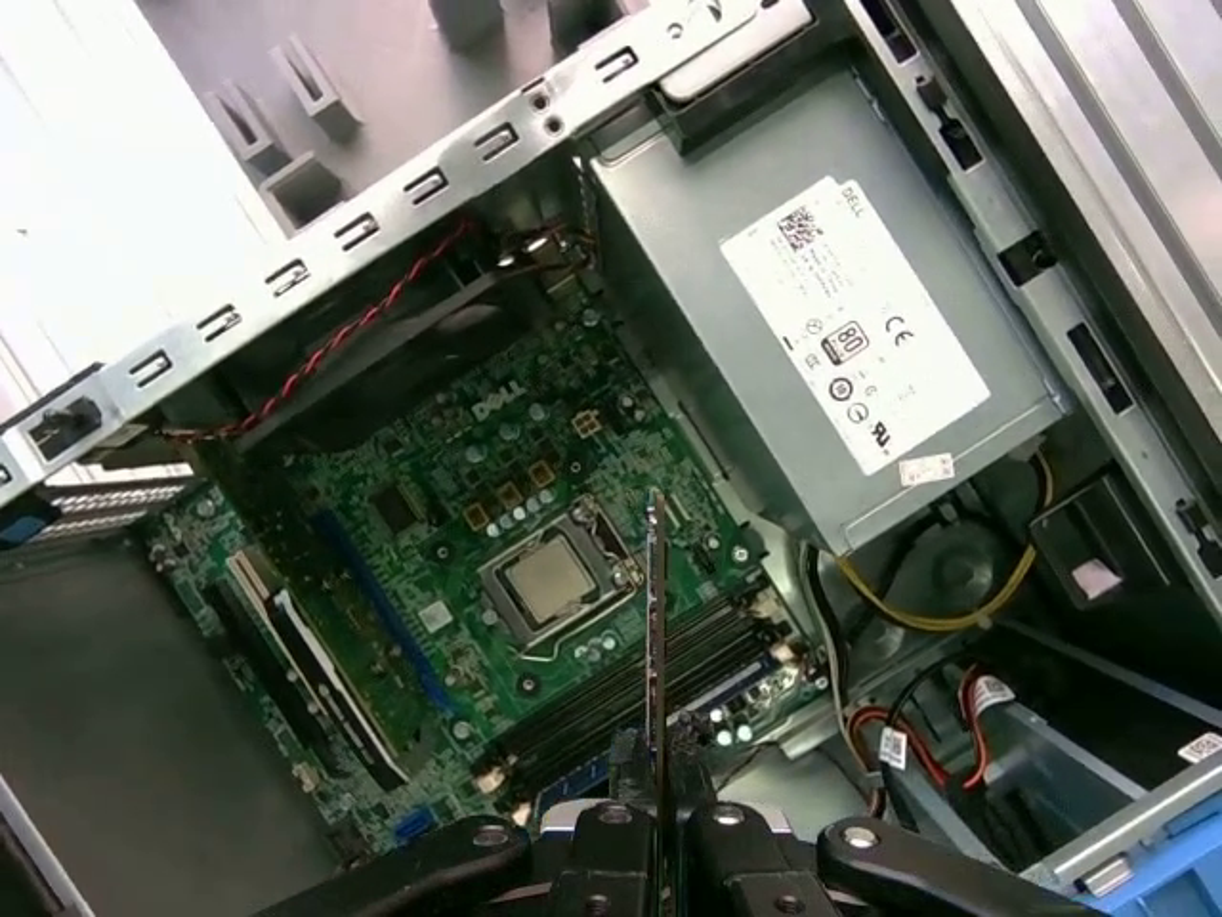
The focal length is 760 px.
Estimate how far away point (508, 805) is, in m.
0.34
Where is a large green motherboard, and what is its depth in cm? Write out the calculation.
Location: (409, 593)
Edges: (243, 689), (708, 485)
Span in the image = sqrt((708 - 243)**2 + (689 - 485)**2) = 508 px
Real span ~ 24.3 cm
Distance from the camera = focal length * real span / span in the image = 760 * 24.3 / 508 = 36.4 cm
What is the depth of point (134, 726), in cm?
29.6
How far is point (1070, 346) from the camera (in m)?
0.20
